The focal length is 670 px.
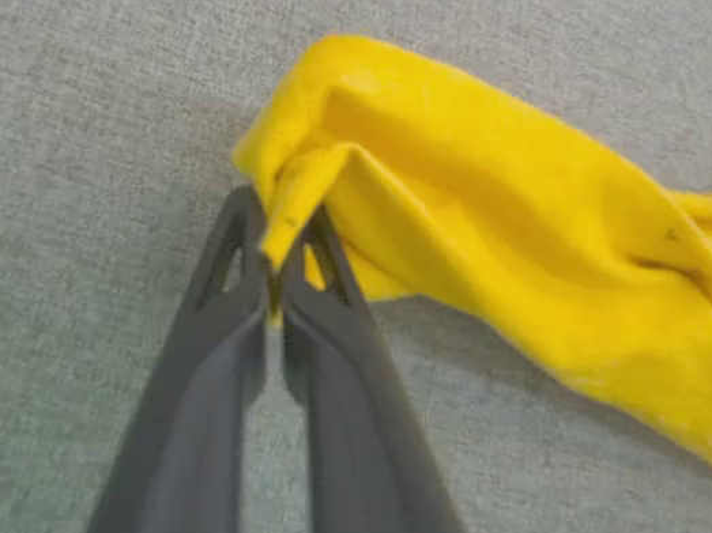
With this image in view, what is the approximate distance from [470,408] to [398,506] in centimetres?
9.6

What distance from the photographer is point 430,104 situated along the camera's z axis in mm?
115

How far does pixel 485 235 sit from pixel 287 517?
2.59 inches

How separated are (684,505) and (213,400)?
0.497ft

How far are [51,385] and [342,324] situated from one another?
0.063m

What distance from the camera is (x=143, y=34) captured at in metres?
0.124

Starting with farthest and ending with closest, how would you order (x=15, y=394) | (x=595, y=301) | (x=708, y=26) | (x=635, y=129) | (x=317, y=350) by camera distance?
(x=708, y=26) → (x=635, y=129) → (x=595, y=301) → (x=15, y=394) → (x=317, y=350)

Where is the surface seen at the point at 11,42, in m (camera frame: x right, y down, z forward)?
(-0.064, -0.041, 0.111)

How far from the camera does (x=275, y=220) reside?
94mm

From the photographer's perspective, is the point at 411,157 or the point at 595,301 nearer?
the point at 411,157

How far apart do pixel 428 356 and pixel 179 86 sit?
0.256 ft

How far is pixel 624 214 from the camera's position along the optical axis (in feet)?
0.464

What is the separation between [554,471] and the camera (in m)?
0.165

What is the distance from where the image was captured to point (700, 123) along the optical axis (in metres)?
0.205

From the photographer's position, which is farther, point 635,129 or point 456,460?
point 635,129

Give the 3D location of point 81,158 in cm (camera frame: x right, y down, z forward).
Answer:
(-5.1, -2.0, 11.6)

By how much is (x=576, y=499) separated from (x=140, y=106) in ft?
0.427

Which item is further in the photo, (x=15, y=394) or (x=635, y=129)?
(x=635, y=129)

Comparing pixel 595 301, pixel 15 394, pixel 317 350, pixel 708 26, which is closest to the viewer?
pixel 317 350

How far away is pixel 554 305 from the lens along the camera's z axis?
0.140 meters

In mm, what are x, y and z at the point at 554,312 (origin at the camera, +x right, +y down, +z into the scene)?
(38, 8, 140)

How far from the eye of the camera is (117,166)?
0.120m

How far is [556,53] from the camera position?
0.180 m
